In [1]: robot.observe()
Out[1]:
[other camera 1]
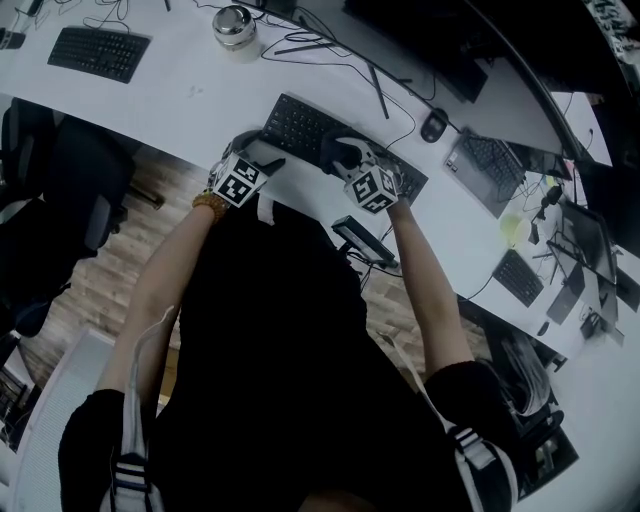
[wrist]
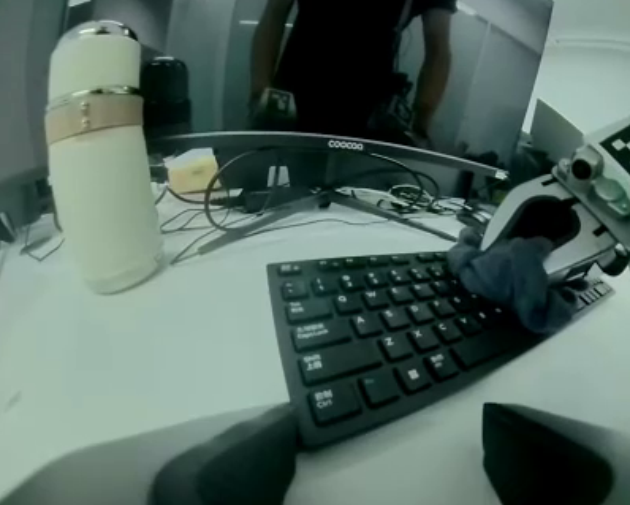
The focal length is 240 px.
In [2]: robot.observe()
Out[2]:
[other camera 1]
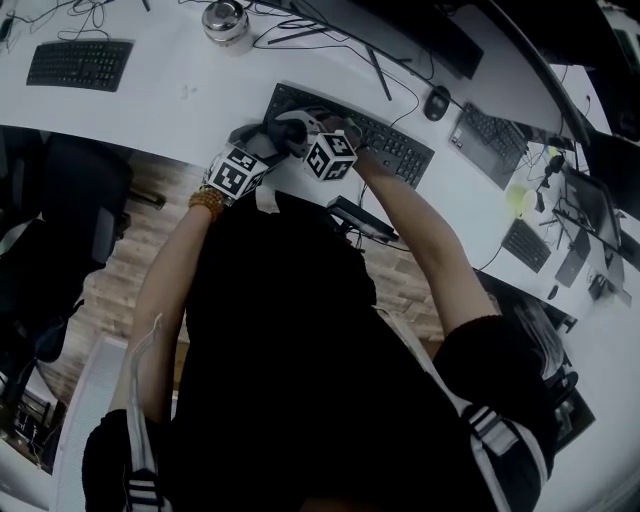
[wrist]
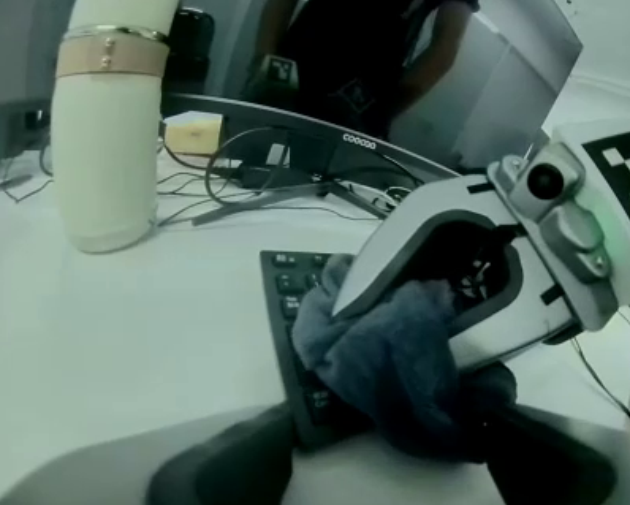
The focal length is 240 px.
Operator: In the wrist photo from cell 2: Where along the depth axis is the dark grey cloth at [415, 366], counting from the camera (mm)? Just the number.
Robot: 84
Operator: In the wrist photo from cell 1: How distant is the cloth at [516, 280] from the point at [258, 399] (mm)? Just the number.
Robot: 177
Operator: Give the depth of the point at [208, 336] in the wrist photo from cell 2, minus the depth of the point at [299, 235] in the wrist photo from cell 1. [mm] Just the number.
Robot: -166
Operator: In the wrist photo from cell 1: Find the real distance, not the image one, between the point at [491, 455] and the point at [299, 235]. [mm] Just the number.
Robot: 279
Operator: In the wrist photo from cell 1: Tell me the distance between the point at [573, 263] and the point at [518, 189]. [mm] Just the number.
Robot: 92
